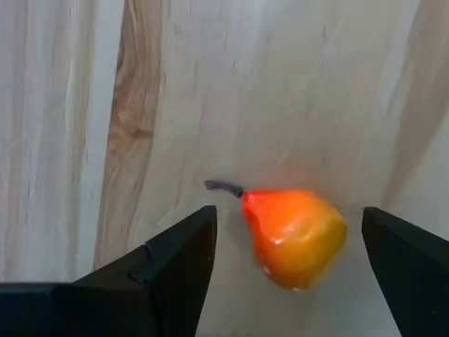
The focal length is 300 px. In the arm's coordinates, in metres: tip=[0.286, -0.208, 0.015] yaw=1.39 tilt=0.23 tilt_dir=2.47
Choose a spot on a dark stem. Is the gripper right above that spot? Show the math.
Dark stem: at (225, 187)
Spot straight below the gripper: (290, 224)
Error right in the picture ~ -0.024 m
Error up in the picture ~ 0.012 m
Picture right, in the arm's axes = (cos(yaw), sin(yaw)) = (cos(1.39), sin(1.39)) = (0.180, 0.984)
Picture up, in the arm's axes = (-sin(yaw), cos(yaw)) = (-0.984, 0.180)
Move = error right * picture right + error up * picture up = -0.024 * (0.180, 0.984) + 0.012 * (-0.984, 0.180) = (-0.016, -0.021) m
Goal = tip + move = (0.286, -0.208) + (-0.016, -0.021) = (0.270, -0.229) m
Length of the move = sqrt((-0.016)**2 + (-0.021)**2) = 0.026 m
Lined up (within 0.02 m)? 0.026 >= 0.02, so no
